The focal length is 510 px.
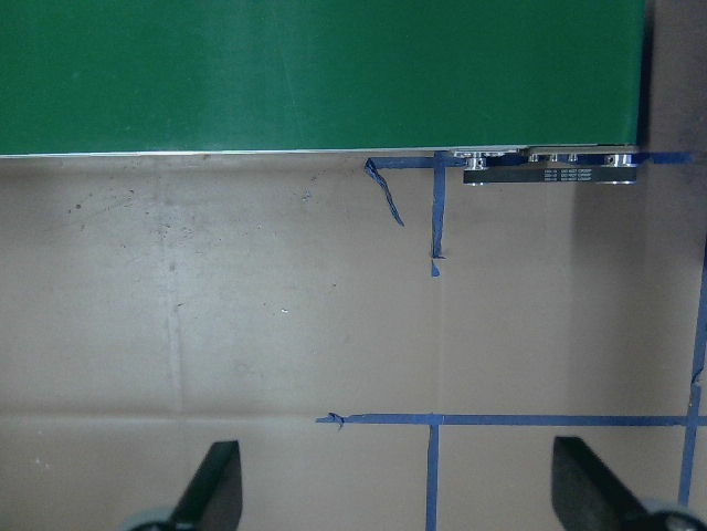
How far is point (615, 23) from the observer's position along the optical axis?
361mm

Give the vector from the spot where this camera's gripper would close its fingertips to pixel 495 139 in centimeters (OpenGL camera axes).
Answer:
(9.0, 14.9, -21.5)

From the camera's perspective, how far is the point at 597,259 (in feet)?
1.50

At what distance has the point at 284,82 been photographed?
0.38 meters

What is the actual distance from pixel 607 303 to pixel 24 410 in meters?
0.57

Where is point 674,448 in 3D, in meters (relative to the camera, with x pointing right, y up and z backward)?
(0.301, -0.172, -0.482)

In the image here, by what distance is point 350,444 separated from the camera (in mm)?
498

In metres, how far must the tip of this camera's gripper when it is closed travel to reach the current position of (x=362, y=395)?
0.34

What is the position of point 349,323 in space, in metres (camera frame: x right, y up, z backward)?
(-0.006, -0.054, -0.479)

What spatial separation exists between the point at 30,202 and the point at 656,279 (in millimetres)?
575

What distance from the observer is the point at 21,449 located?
51.8 centimetres

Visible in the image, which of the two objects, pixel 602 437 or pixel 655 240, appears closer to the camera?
pixel 655 240

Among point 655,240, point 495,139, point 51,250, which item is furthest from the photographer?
point 51,250

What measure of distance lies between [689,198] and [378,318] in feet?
0.96

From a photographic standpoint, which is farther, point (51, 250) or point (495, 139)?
point (51, 250)

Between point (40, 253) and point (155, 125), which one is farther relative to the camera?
point (40, 253)

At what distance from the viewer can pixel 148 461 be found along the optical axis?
513 mm

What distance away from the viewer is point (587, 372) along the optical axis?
475mm

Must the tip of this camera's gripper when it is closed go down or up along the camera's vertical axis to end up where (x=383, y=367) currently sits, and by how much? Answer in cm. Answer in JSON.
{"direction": "down", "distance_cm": 3.9}

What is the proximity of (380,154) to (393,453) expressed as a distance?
283 millimetres

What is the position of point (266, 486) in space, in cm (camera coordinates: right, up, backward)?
(-8.8, -21.9, -51.0)

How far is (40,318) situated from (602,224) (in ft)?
1.74

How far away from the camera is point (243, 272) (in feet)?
1.56

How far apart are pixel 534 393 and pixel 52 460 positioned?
48.2 centimetres

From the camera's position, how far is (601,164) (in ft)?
1.24

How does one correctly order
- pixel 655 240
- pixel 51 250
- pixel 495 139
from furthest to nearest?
pixel 51 250 → pixel 655 240 → pixel 495 139

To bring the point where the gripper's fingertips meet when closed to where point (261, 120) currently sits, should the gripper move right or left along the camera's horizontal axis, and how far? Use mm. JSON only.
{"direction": "left", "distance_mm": 82}
